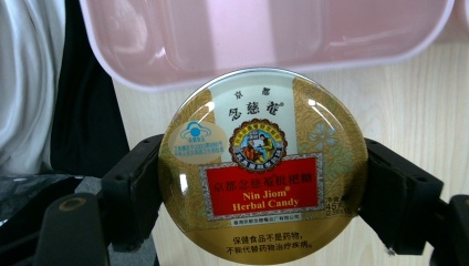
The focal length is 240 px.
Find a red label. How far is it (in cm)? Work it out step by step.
Location: (247, 192)
Edge pixels: (210, 194), (317, 182)
Apparent size = √((317 - 210)² + (194 - 182)²) = 108 px
Actual size ≈ 3.2 cm
Depth = focal length · actual size / apparent size = 240 · 3.2 / 108 = 7.1 cm
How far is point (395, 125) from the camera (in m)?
0.247
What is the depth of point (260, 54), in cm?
22.7
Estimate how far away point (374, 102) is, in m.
0.241
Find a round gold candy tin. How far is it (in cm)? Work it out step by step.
Location: (262, 163)
Edge pixels: (159, 166), (365, 166)
Apparent size = 365 - 159 = 206 px
Actual size ≈ 6.2 cm
Depth = focal length · actual size / apparent size = 240 · 6.2 / 206 = 7.2 cm
